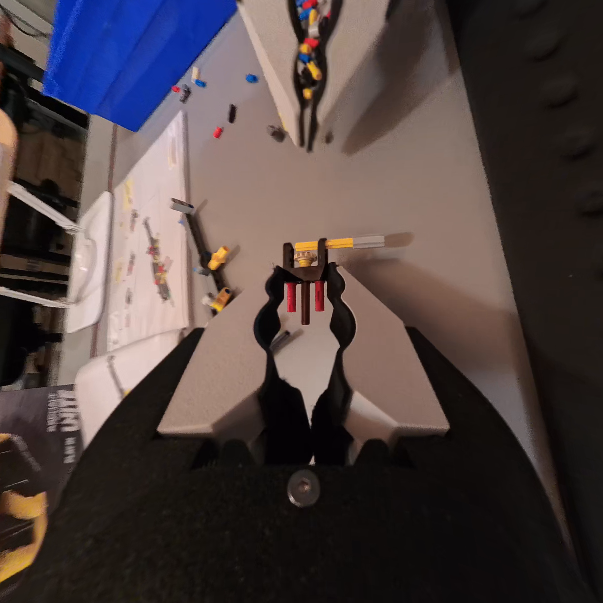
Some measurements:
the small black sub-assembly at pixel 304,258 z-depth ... 144 mm
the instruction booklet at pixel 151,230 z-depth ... 333 mm
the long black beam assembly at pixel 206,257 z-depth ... 242 mm
